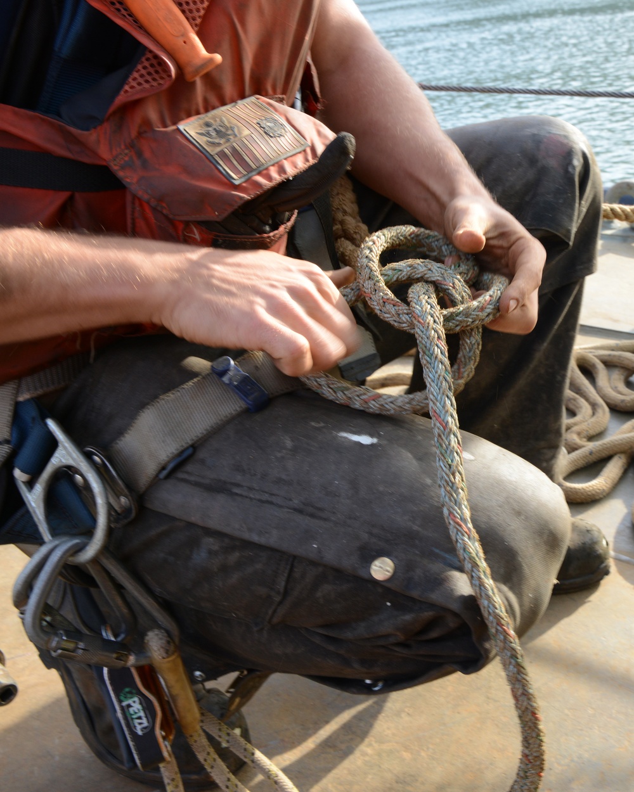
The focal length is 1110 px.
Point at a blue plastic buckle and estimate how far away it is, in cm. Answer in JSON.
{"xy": [241, 383], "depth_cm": 99.0}
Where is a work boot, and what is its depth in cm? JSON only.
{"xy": [583, 558], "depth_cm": 123.8}
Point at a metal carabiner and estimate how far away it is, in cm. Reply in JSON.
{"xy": [47, 478], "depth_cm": 94.1}
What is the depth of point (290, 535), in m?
0.925
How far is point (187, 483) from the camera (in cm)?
95.6
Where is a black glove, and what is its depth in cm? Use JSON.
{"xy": [289, 192], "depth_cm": 100.8}
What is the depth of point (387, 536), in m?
0.914
